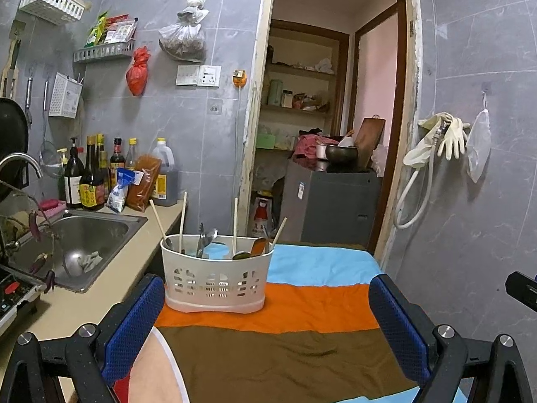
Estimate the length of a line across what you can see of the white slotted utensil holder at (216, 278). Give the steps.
True size: about 17.7 cm
Opposite edges: (164, 273), (267, 274)
Size in the image = sqrt((267 - 164)^2 + (274 - 273)^2) = 103 px
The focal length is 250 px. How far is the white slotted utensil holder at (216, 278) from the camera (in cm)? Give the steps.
Distance = focal length * true size / size in the image = 250 * 17.7 / 103 = 43.0 cm
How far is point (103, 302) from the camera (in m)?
0.378
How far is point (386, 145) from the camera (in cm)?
143.9
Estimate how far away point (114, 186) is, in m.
0.876
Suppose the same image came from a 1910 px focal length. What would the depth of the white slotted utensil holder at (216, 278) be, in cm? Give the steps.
Distance = focal length * true size / size in the image = 1910 * 17.7 / 103 = 328.2 cm
